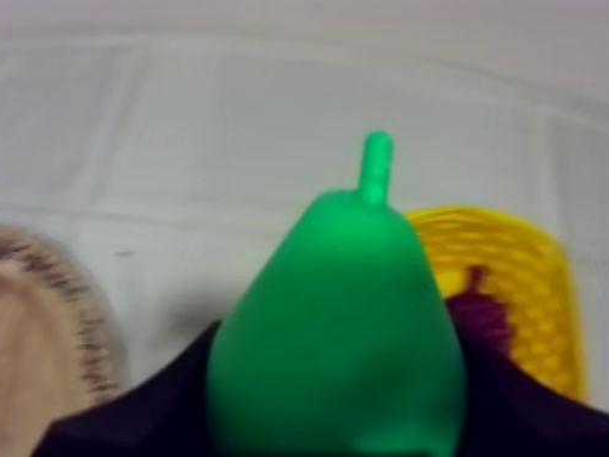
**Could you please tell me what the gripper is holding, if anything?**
The gripper appears to be holding a green pear-shaped object.

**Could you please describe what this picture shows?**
A green pear-shaped object is held close to the camera by dark gripper fingers, above a pale cloth-like surface with a yellow basket holding a dark purple item on the right and part of a round, pinkish-tan item with a patterned rim on the left.

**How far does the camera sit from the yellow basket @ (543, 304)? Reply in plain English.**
Estimated at 0.328m.

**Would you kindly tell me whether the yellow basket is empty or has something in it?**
It has something in it.

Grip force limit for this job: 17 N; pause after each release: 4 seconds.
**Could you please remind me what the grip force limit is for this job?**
The grip force limit is 17 N.

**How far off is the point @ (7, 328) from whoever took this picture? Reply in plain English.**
Close to 0.344m.

